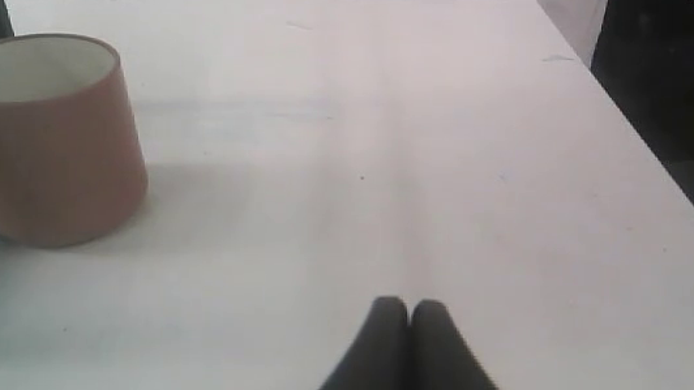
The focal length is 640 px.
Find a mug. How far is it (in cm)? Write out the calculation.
Pixel: (69, 175)
Endpoints: (70, 35), (70, 244)
Size in the image = 244 − 35 = 209 px
Physical size ≈ 11.0 cm
Depth = focal length × physical size ÷ size in the image = 640 × 11.0 ÷ 209 = 33.7 cm
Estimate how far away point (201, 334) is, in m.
0.304
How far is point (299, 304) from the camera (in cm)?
32.2
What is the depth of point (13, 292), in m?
0.321
